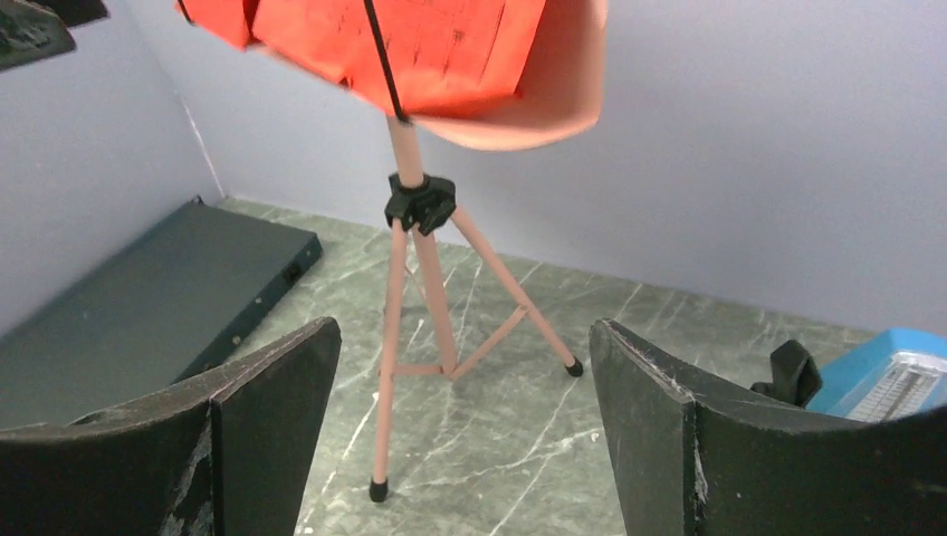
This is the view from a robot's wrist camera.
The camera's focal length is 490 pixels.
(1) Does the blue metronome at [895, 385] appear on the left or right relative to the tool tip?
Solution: right
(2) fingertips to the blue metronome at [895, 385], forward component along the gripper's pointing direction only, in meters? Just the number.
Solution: 0.091
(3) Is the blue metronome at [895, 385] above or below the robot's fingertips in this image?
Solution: below
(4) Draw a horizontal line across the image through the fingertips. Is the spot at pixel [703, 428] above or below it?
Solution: below
